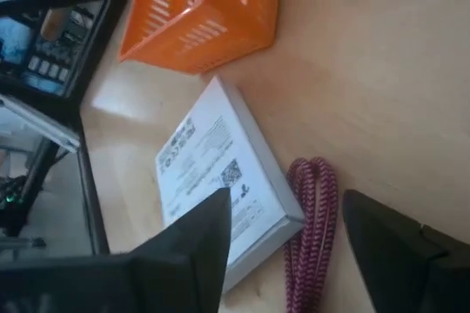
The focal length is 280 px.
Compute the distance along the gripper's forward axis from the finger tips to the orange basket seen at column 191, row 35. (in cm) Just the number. 8.7
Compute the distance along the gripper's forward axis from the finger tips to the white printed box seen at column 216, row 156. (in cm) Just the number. 4.0
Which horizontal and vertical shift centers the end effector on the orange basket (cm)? left by 5.9, up by 6.4
